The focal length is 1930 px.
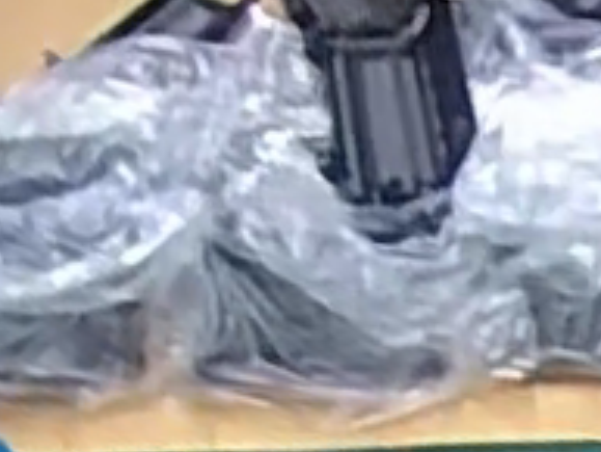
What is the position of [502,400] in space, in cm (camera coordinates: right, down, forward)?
(5.5, 4.8, 52.6)

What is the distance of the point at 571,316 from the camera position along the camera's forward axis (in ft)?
1.749

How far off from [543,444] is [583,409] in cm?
1.5

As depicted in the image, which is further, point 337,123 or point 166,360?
point 337,123

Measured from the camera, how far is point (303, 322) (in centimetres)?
53.5

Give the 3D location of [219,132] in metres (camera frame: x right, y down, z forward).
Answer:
(-0.024, -0.027, 0.576)

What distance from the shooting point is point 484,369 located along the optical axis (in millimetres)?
526

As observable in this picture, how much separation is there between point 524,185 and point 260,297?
3.14 inches

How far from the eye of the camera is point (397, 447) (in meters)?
0.526

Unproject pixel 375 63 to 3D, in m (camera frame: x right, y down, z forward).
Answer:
(0.023, -0.050, 0.601)

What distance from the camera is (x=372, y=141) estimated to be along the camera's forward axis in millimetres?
583

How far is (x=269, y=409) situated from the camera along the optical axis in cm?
52.9

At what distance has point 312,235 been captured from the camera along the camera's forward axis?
0.520m

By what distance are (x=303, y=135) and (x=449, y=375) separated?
0.316ft

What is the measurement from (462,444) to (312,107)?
123 millimetres

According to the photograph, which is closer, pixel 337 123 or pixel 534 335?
pixel 534 335

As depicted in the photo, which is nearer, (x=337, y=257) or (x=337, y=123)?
(x=337, y=257)

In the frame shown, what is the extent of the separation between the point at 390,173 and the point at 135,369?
3.75 inches

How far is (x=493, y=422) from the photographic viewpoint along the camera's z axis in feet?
1.723

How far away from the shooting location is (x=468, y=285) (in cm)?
53.0

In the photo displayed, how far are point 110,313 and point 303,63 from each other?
0.381 ft
